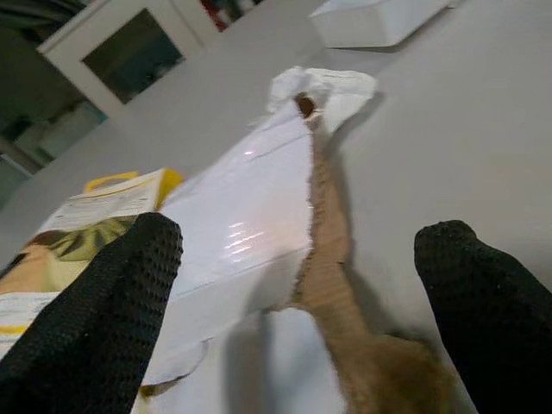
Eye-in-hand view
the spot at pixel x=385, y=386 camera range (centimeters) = 9.6
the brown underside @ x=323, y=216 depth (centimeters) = 15.6
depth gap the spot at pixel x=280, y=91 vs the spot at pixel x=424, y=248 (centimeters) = 13.6
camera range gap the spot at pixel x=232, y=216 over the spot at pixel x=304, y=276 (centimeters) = 3.0
